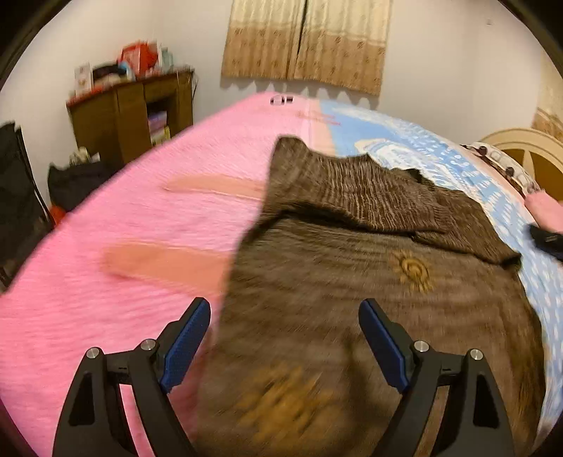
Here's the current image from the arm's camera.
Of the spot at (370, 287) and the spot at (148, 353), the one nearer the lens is the spot at (148, 353).
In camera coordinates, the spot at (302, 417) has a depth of 0.09 meters.
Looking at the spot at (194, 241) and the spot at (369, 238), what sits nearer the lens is the spot at (194, 241).
